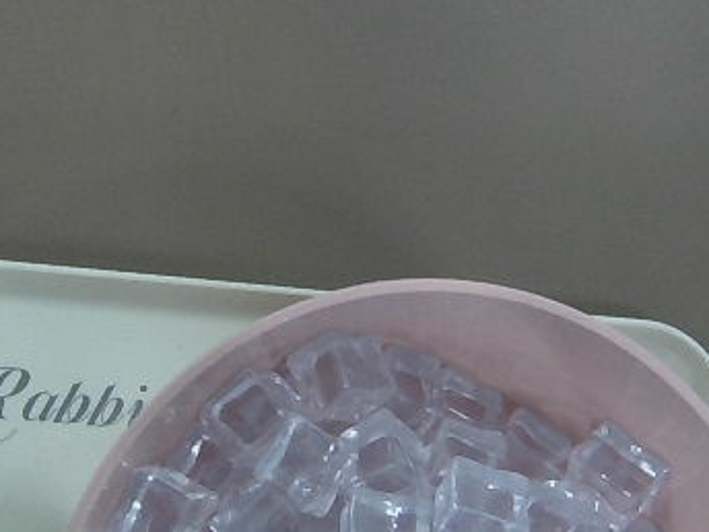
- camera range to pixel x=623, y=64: 38 centimeters
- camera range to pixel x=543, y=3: 38 centimeters
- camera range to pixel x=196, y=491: 27 centimeters
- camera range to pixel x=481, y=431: 30 centimeters
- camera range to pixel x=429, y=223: 36 centimeters
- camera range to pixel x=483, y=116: 37 centimeters
